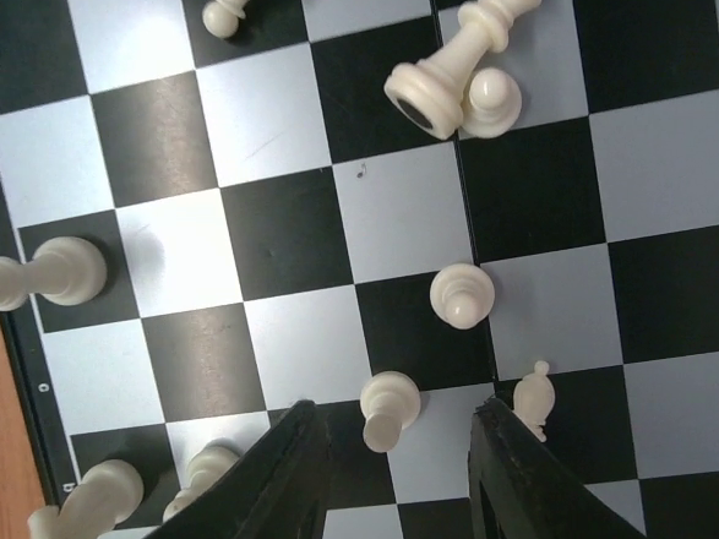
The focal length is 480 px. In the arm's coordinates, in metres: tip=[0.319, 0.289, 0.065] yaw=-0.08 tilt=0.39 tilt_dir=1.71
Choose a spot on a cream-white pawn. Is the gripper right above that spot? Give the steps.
Cream-white pawn: pixel (227, 10)
Where the gripper would land: (409, 375)
Error right in the image: about -0.044 m
Error up in the image: about 0.092 m
Image right, in the arm's axes = (cos(yaw), sin(yaw)) = (cos(-0.08), sin(-0.08)) = (0.997, -0.080)
Image up, in the arm's axes = (-sin(yaw), cos(yaw)) = (0.080, 0.997)
Move = error right * image right + error up * image up = -0.044 * (0.997, -0.080) + 0.092 * (0.080, 0.997) = (-0.037, 0.095) m
Target = tip + move = (0.319, 0.289) + (-0.037, 0.095) = (0.282, 0.384) m
Length of the move = sqrt((-0.037)^2 + 0.095^2) = 0.102 m
Lined up (within 0.02 m)? 0.102 >= 0.02, so no
